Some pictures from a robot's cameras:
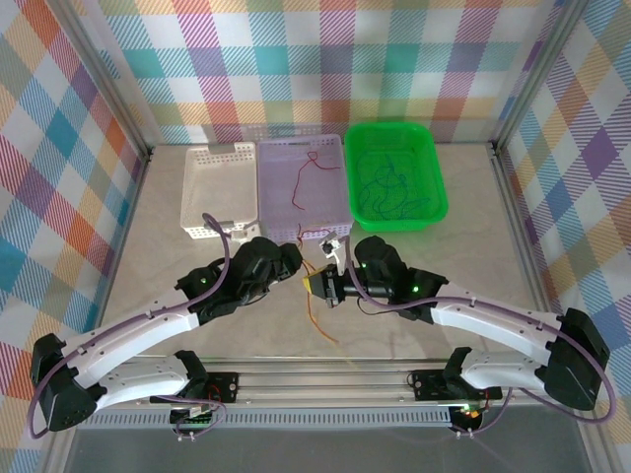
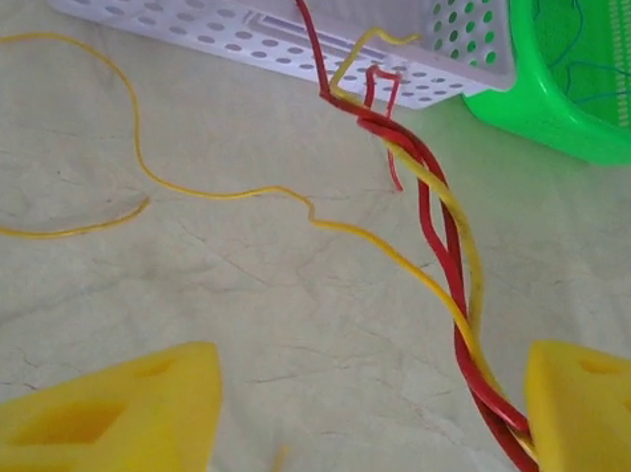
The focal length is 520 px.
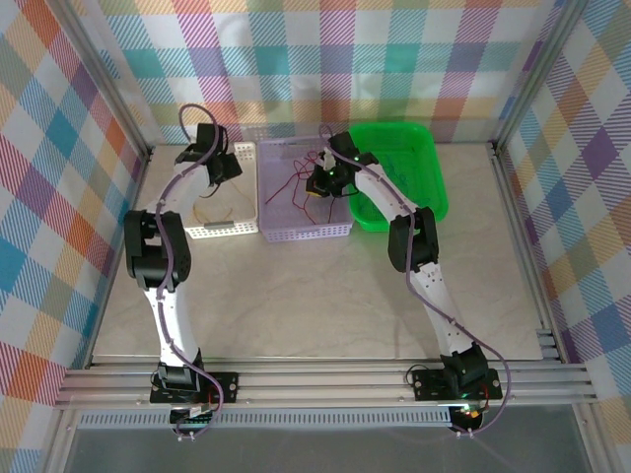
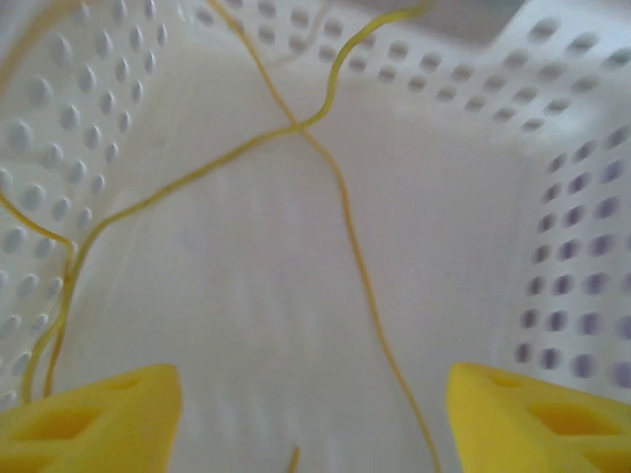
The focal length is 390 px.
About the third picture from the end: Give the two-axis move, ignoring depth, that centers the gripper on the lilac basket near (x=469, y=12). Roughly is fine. right: 69 millimetres, up: 15 millimetres
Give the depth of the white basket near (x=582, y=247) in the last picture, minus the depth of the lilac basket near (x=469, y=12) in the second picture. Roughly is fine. -206 millimetres
